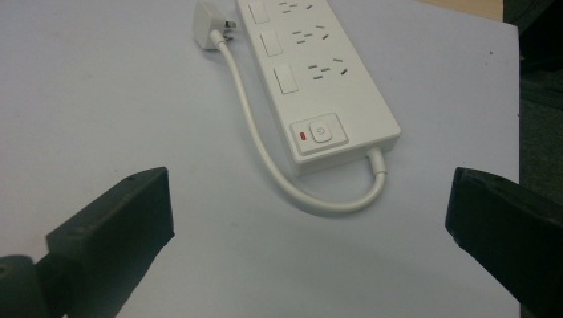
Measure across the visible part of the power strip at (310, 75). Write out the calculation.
Actual span: about 8.4 cm
Endpoints: (268, 91), (358, 58)
Span in the image = sqrt((358 - 268)^2 + (91 - 58)^2) = 96 px
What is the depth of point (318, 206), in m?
0.206
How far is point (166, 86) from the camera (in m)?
0.269
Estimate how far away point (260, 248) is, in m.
0.202
